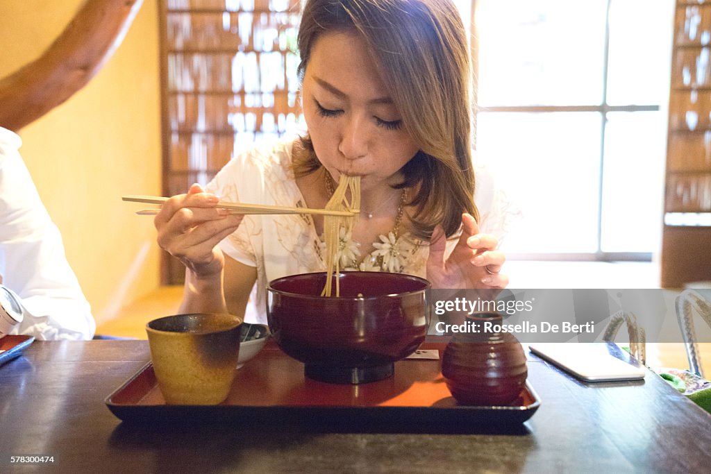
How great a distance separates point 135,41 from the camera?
418 centimetres

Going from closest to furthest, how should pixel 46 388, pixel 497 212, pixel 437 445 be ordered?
pixel 437 445 < pixel 46 388 < pixel 497 212

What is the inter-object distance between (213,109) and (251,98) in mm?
322

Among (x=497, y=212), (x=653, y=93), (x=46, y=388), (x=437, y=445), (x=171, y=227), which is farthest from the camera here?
(x=653, y=93)

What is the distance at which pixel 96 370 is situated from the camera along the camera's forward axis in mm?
934

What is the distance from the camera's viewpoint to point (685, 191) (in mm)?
4551

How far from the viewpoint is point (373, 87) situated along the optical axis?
1.06 metres

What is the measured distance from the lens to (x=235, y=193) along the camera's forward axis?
1.49 m

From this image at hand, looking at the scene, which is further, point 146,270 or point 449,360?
point 146,270

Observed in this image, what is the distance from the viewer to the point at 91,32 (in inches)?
116

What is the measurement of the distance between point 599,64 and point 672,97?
34.2 inches

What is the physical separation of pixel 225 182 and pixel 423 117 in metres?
0.62

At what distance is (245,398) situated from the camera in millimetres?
776

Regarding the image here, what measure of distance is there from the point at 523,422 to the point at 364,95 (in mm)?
616

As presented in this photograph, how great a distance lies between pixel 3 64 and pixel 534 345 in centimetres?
256

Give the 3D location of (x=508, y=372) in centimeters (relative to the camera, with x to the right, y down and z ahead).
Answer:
(19, 16, 72)

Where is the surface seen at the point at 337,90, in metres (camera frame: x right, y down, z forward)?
(-0.03, -0.26, 1.08)

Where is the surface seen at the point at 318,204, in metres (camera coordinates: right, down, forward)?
(-0.09, -0.08, 1.46)

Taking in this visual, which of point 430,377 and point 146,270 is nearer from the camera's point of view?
point 430,377

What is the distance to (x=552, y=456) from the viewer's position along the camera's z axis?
633mm

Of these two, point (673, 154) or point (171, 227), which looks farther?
point (673, 154)

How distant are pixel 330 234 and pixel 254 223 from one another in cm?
42

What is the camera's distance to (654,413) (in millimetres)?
752
